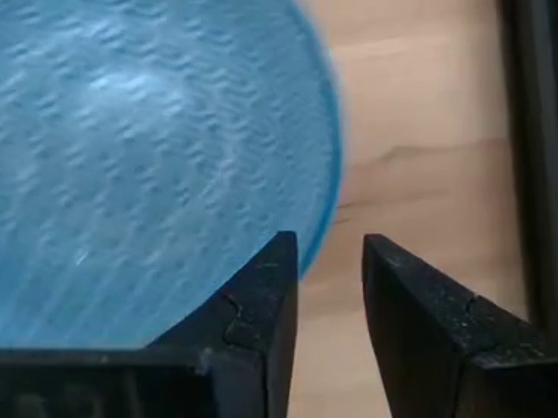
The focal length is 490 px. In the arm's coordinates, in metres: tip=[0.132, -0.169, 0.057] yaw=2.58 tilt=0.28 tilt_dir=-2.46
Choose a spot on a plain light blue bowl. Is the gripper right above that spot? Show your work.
Plain light blue bowl: at (86, 116)
Where the gripper would land: (298, 203)
Offset right in the image ≈ -0.074 m
Offset up in the image ≈ 0.031 m
Image right, in the arm's axes = (cos(yaw), sin(yaw)) = (cos(2.58), sin(2.58)) = (-0.846, 0.533)
Image up, in the arm's axes = (-sin(yaw), cos(yaw)) = (-0.533, -0.846)
Move = offset right × image right + offset up × image up = -0.074 × (-0.846, 0.533) + 0.031 × (-0.533, -0.846) = (0.046, -0.066) m
Goal = tip + move = (0.132, -0.169) + (0.046, -0.066) = (0.178, -0.235) m
Length of the move = √(0.046² + (-0.066)²) = 0.080 m
Lined up (within 0.02 m)? 0.080 ≥ 0.02, so no
